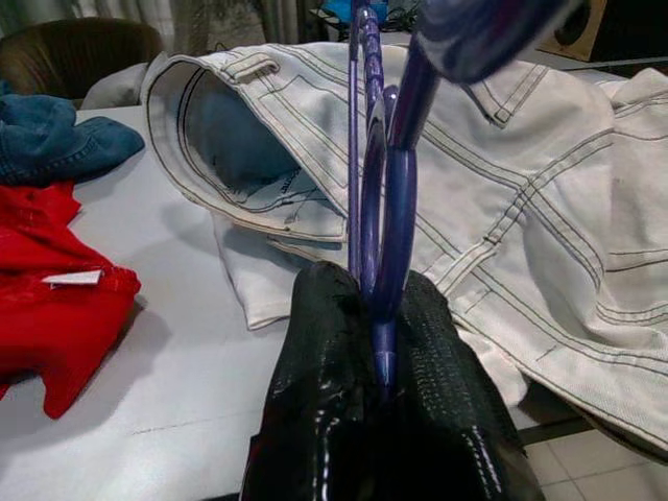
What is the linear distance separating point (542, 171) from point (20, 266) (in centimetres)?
34.0

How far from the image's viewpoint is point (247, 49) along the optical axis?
29.4 centimetres

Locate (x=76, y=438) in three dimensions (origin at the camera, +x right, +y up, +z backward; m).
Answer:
(-0.132, -0.101, -0.216)

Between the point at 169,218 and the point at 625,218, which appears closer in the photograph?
the point at 625,218

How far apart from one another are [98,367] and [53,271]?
3.12 inches

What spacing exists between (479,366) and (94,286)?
24.5 centimetres

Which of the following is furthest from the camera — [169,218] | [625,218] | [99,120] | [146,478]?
[99,120]

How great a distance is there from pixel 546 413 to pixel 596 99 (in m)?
0.198

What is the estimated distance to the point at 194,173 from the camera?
322 millimetres

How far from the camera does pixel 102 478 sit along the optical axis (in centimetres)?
19.9

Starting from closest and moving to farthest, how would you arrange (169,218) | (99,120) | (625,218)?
1. (625,218)
2. (169,218)
3. (99,120)

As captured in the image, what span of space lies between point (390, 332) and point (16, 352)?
23.1 centimetres

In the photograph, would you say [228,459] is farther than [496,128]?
No

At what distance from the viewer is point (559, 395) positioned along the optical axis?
0.643ft

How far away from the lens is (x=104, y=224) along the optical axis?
1.295 feet

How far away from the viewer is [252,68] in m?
0.278

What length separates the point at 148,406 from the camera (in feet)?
0.755

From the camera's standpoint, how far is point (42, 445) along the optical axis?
21.4cm

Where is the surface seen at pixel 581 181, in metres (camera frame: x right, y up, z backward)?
(0.145, 0.037, -0.241)

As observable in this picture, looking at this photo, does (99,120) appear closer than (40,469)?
No

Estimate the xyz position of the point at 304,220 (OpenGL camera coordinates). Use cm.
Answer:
(-1.9, 1.6, -27.8)

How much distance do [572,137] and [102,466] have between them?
31.5 centimetres

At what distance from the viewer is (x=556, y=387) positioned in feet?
0.646
